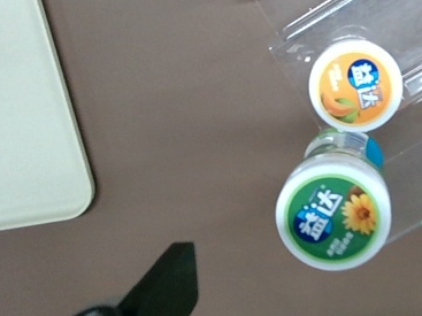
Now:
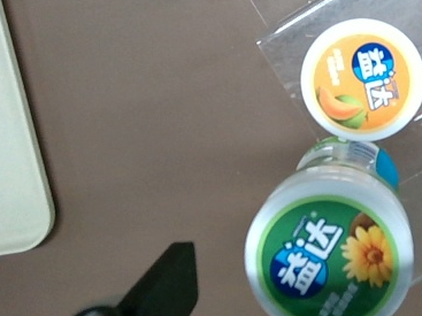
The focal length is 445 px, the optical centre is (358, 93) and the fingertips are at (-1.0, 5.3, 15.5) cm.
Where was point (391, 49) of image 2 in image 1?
[377, 64]
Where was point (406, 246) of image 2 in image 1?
[386, 207]
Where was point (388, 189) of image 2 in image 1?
[374, 168]
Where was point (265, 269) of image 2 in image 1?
[290, 223]
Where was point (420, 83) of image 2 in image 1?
[399, 88]
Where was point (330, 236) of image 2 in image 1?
[334, 201]
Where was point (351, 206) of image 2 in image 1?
[348, 181]
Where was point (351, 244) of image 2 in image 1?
[348, 206]
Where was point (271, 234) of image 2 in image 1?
[294, 200]
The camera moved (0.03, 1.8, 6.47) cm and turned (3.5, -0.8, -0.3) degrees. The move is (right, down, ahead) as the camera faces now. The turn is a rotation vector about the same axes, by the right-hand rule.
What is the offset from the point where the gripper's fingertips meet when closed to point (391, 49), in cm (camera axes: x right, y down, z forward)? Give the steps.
Match in image 1: (377, 64)
Lens distortion: small
Without the rotation = (377, 64) rotated by (-3.5, 0.8, 0.3) degrees = (383, 91)
Disparity in y = 91 - 49 = 42 px
Pixels from centre = 91 - 93 = -2 px
Depth = (focal length * move down - pixels from centre * move ahead) / disparity = (445 * 1.8 - (-2) * 6.47) / 42 = (801 - (-12.94)) / 42 = 813.94 / 42 = 19.4 cm
Right of the camera = (x - centre x) * depth / focal length = (391 - 358) * 19.4 / 445 = 1.4 cm
Down from the camera = (y - centre y) * depth / focal length = (49 - 93) * 19.4 / 445 = -1.9 cm
Offset = (right, down, depth) - fingertips = (1.4, -1.9, 19.4) - (-1.0, 5.3, 15.5) = (2.4, -7.2, 3.9) cm
Between the fingers? no
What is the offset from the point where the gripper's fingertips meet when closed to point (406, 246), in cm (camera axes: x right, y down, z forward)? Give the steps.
Match in image 1: (386, 207)
Lens distortion: small
Without the rotation = (386, 207) rotated by (-3.5, 0.8, 0.3) degrees = (392, 237)
Disparity in x = 392 - 406 = -14 px
Pixels from centre = 392 - 358 = 34 px
Depth = (focal length * move right - pixels from centre * move ahead) / disparity = (445 * 0.03 - 34 * 6.47) / (-14) = (13.35 - 219.98) / (-14) = -206.63 / (-14) = 14.8 cm
Right of the camera = (x - centre x) * depth / focal length = (406 - 358) * 14.8 / 445 = 1.6 cm
Down from the camera = (y - centre y) * depth / focal length = (246 - 93) * 14.8 / 445 = 5.1 cm
Offset = (right, down, depth) - fingertips = (1.6, 5.1, 14.8) - (-1.0, 5.3, 15.5) = (2.6, -0.2, -0.7) cm
Between the fingers? maybe
